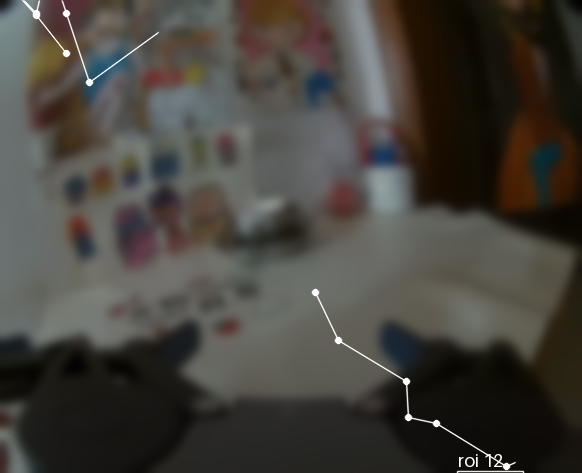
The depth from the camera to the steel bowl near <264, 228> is 42.2 centimetres.
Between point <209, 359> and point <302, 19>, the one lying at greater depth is point <302, 19>.
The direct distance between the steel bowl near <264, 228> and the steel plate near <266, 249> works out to 4.5 centimetres.
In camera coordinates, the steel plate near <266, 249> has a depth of 38.9 centimetres.
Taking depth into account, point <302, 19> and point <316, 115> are 25.0 centimetres apart.
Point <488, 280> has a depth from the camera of 25.8 centimetres.
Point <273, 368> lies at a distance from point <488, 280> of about 25.2 centimetres.
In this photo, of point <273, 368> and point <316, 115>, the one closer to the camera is point <273, 368>.
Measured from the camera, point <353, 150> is 52.2 centimetres away.
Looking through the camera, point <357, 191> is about 54.9 centimetres away.
